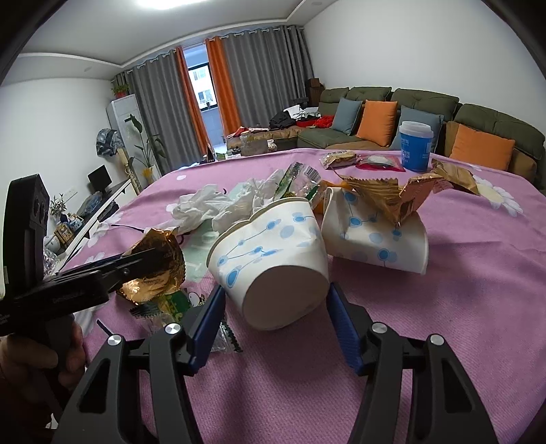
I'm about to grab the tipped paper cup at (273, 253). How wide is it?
5.8 cm

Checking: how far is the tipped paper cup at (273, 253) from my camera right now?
10.2 cm

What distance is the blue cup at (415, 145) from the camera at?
24.5 cm

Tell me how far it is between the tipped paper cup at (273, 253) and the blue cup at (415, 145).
30.0 cm

